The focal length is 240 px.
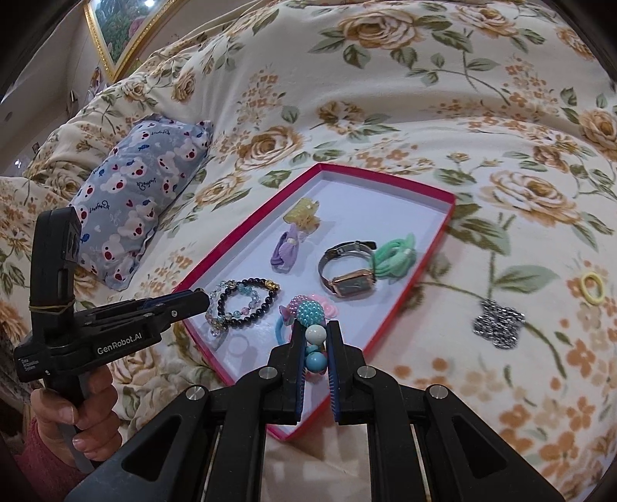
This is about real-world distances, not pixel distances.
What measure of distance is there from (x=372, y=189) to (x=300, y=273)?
15.9 centimetres

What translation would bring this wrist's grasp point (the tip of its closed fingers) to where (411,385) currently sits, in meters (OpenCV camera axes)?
(0.071, 0.052, 0.018)

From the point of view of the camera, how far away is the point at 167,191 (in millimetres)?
551

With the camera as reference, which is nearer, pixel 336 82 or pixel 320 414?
pixel 320 414

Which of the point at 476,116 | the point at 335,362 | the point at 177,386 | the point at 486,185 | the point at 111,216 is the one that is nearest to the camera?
the point at 335,362

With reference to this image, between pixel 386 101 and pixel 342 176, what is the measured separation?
0.244 meters

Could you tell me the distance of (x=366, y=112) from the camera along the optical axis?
1.404 ft

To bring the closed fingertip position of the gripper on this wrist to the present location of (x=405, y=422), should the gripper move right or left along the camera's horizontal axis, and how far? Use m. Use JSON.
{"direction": "right", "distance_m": 0.024}

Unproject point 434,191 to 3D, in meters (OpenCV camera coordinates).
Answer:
(0.144, -0.087, 0.247)

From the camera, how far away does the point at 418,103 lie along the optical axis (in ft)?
1.218

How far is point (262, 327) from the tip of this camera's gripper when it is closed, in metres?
0.109

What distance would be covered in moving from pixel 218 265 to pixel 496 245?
0.329m

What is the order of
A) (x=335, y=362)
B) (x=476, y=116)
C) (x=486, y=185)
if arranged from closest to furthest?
(x=335, y=362) < (x=486, y=185) < (x=476, y=116)

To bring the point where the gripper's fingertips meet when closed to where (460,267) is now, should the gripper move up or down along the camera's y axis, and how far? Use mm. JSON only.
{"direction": "up", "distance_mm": 35}

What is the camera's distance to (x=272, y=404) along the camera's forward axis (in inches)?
2.57

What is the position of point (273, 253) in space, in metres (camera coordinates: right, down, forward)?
(-0.046, -0.014, 0.277)

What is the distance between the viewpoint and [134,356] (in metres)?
0.280

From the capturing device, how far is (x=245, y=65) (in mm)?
430

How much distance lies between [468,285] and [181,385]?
0.986 ft

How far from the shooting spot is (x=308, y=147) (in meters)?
0.471

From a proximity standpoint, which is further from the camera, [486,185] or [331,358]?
[486,185]

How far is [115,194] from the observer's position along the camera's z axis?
41.2 cm

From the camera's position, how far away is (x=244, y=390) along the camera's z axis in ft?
0.215

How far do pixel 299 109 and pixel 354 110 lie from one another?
127 mm

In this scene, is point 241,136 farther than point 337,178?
Yes

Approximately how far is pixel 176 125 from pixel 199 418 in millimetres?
836

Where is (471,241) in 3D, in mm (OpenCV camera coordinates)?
(170, -25, 213)
